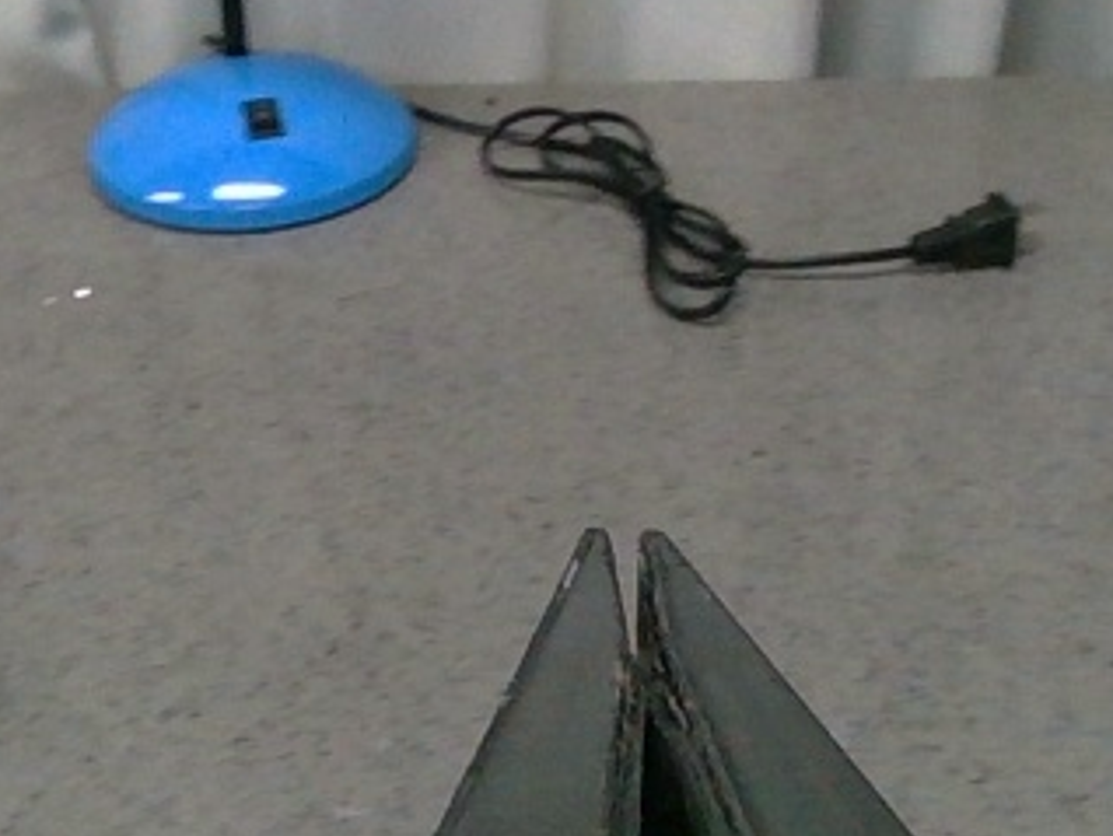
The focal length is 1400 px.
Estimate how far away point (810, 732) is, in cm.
7.9
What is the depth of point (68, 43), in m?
0.668
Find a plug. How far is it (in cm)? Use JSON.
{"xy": [974, 236], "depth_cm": 52.2}
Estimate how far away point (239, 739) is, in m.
0.345
